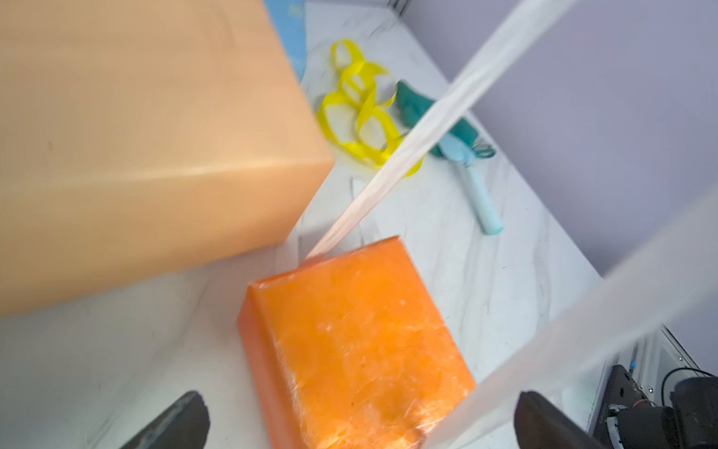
Could you check which is nearer to the camera, the spot at pixel (149, 190) or the spot at pixel (204, 110)? The closer one is the spot at pixel (149, 190).
Work out how far the spot at pixel (701, 337) is from the camera's viewpoint. In cm, please. I'd estimate 55.1 centimeters.
Camera distance of the spot at pixel (408, 198) in cm? Roughly 42.3 centimeters from the viewpoint.
